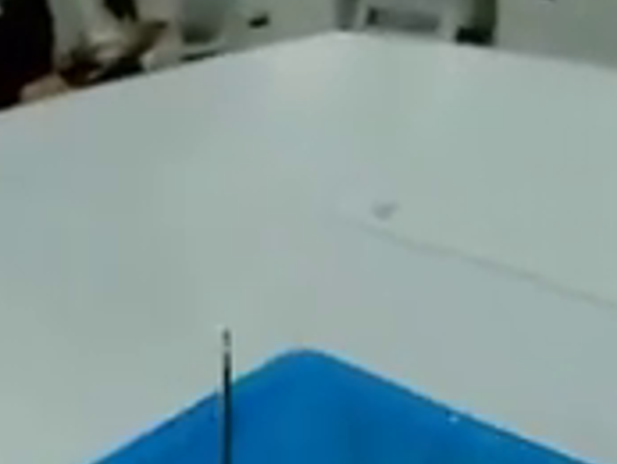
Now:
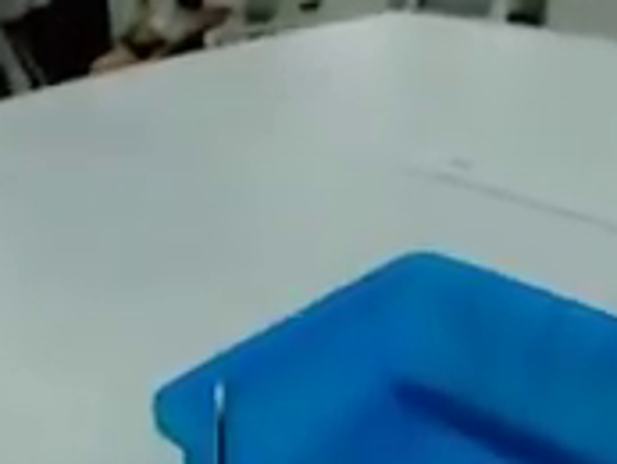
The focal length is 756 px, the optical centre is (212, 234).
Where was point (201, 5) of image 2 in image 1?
[137, 19]
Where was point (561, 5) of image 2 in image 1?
[511, 20]
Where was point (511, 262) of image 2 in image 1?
[435, 332]
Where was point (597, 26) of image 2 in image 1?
[548, 43]
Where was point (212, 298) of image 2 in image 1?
[95, 380]
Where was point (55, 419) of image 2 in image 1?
out of view
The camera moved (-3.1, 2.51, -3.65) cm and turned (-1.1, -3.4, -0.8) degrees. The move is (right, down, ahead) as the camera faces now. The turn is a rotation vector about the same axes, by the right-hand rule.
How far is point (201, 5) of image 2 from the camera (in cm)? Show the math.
Same point in image 1: (137, 19)
Lens distortion: too large to triangulate
Depth by eye ≈ 214.2 cm
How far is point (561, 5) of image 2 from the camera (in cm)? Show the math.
Same point in image 1: (511, 20)
Lens distortion: too large to triangulate
Depth by eye ≈ 243.0 cm
